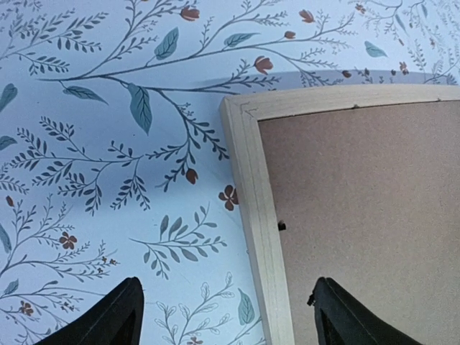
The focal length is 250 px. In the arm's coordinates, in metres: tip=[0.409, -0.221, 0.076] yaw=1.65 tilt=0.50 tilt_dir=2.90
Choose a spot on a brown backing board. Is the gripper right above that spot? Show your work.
Brown backing board: at (364, 180)
Where the gripper would land: (210, 245)
Offset right in the image ≈ 0.125 m
Offset up in the image ≈ 0.045 m
Image right, in the arm's axes = (cos(yaw), sin(yaw)) = (cos(1.65), sin(1.65)) = (-0.079, 0.997)
Image up, in the arm's axes = (-sin(yaw), cos(yaw)) = (-0.997, -0.079)
Move = offset right · image right + offset up · image up = 0.125 · (-0.079, 0.997) + 0.045 · (-0.997, -0.079) = (-0.055, 0.121) m
Target = tip + move = (0.409, -0.221) + (-0.055, 0.121) = (0.354, -0.100) m
Distance to move = √((-0.055)² + 0.121²) = 0.133 m
Lined up (within 0.02 m)? 0.133 ≥ 0.02, so no
